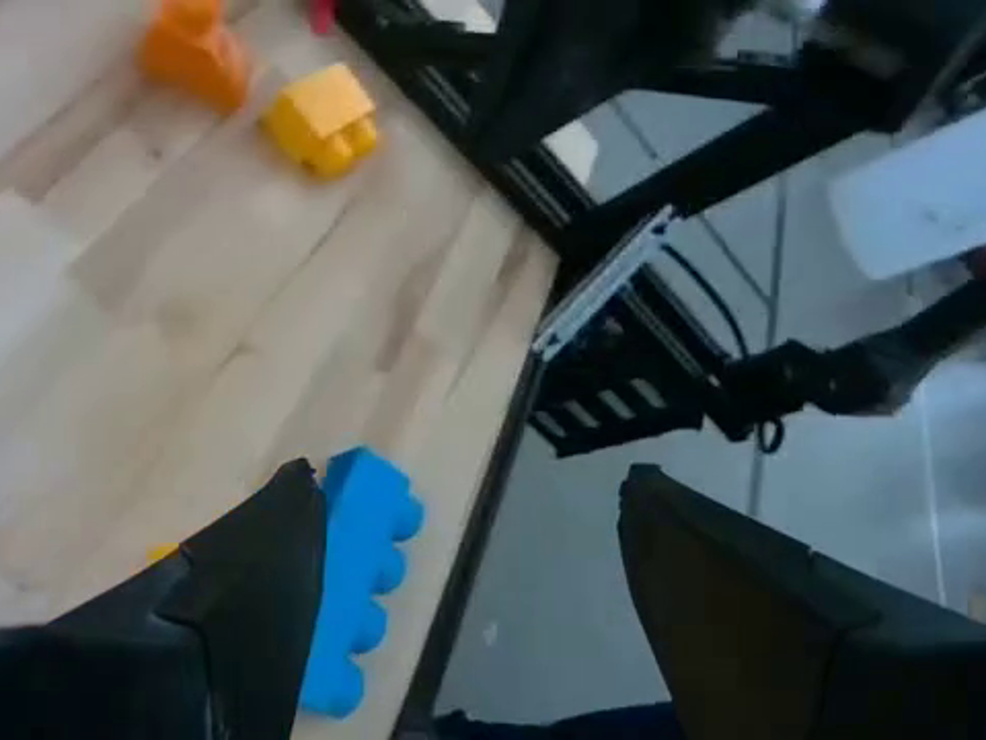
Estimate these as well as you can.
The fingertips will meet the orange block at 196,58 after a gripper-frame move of 0.134 m to the left, 0.096 m up and 0.313 m forward.
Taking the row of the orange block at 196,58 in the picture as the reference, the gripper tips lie below it.
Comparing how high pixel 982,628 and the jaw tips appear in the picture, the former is lower.
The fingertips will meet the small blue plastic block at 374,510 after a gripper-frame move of 0.032 m to the left, 0.134 m down and 0.215 m forward.
